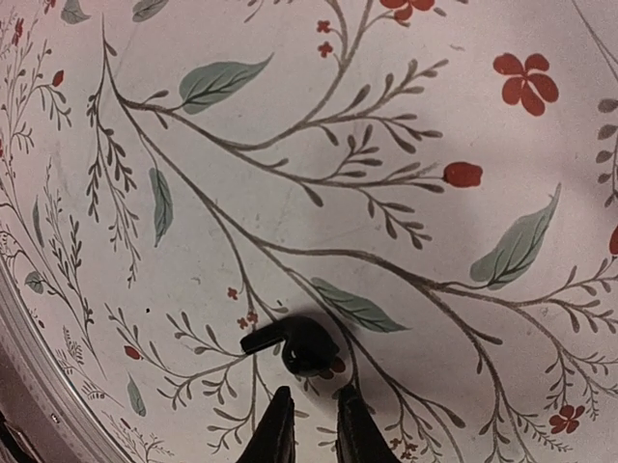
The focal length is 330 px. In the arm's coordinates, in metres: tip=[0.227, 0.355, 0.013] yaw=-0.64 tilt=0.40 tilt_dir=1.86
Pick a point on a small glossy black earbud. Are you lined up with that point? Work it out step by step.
Small glossy black earbud: pixel (310, 349)
Going straight down, the gripper lands at: (319, 388)
Offset right in the image ≈ -0.002 m
Offset up in the image ≈ 0.019 m
Image right, in the arm's axes = (cos(yaw), sin(yaw)) = (cos(-0.64), sin(-0.64)) = (0.802, -0.597)
Image up, in the arm's axes = (-sin(yaw), cos(yaw)) = (0.597, 0.802)
Move = offset right * image right + offset up * image up = -0.002 * (0.802, -0.597) + 0.019 * (0.597, 0.802) = (0.010, 0.016) m
Target = tip + move = (0.227, 0.355) + (0.010, 0.016) = (0.237, 0.371) m
Length of the move = sqrt(0.010^2 + 0.016^2) = 0.019 m
Lined up (within 0.02 m)? 0.019 < 0.02, so yes
